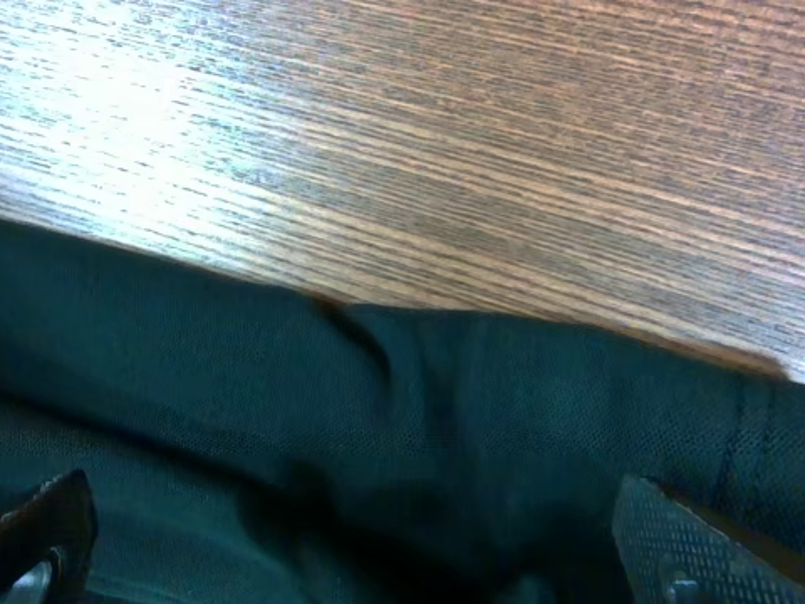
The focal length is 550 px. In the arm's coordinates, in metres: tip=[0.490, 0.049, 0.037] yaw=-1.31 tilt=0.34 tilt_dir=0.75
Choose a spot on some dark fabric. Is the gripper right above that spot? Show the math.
Dark fabric: at (341, 453)
Going straight down, the gripper lands at: (396, 416)
Gap right in the picture: about -0.014 m
Gap up in the picture: about -0.012 m
Picture right, in the arm's axes = (cos(yaw), sin(yaw)) = (cos(-1.31), sin(-1.31)) = (0.258, -0.966)
Picture up, in the arm's axes = (-sin(yaw), cos(yaw)) = (0.966, 0.258)
Move = gap right * picture right + gap up * picture up = -0.014 * (0.258, -0.966) + (-0.012) * (0.966, 0.258) = (-0.015, 0.010) m
New position = tip + move = (0.490, 0.049) + (-0.015, 0.010) = (0.475, 0.059) m
Length of the move = sqrt((-0.015)^2 + 0.010^2) = 0.018 m
Lined up (within 0.02 m)? 0.018 < 0.02, so yes
